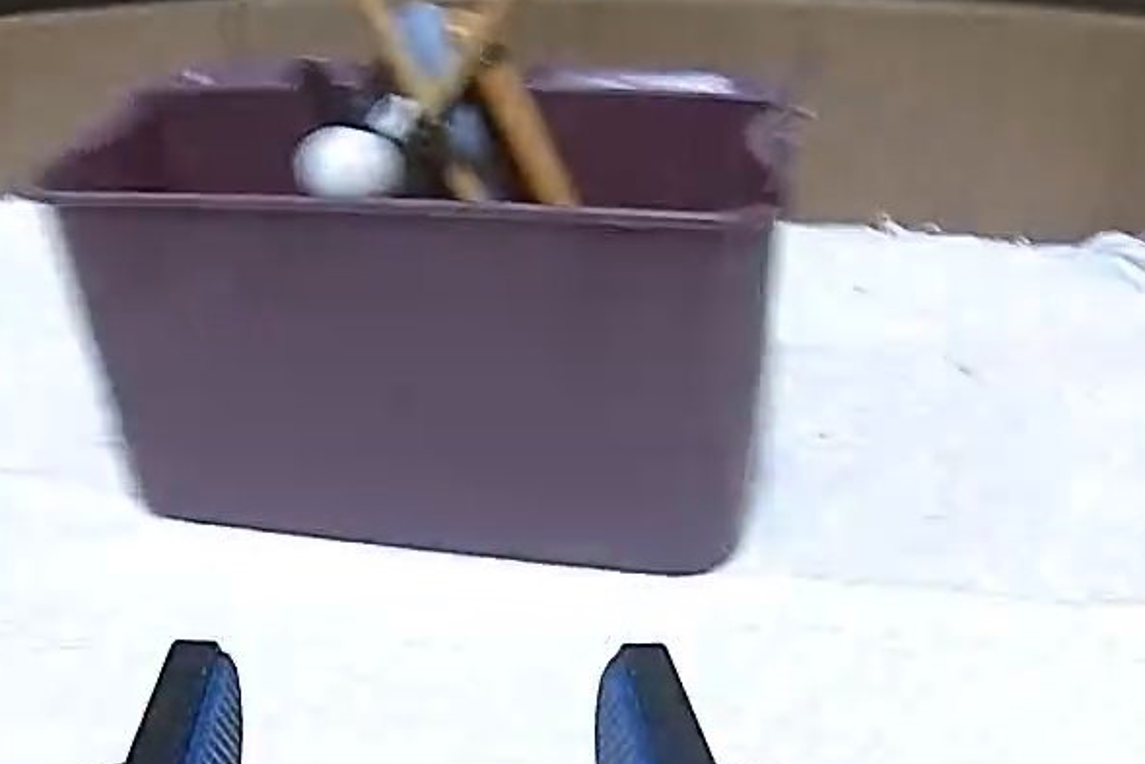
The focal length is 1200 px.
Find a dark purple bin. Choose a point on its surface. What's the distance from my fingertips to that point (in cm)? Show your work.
Where the fingertips would meet: pixel (421, 698), depth ~ 12.9 cm
Dark purple bin: pixel (498, 378), depth ~ 28.7 cm
Forward = object depth - fingertip depth = 28.7 - 12.9 = 15.8 cm
Right of the fingertips ~ 2.0 cm
Down from the fingertips ~ -3.4 cm
Total distance = sqrt(forward**2 + right**2 + down**2) = sqrt(15.8**2 + 2.0**2 + (-3.4)**2) = 16.3 cm
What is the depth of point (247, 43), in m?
0.483
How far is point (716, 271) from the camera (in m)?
0.258
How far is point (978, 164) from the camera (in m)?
0.430
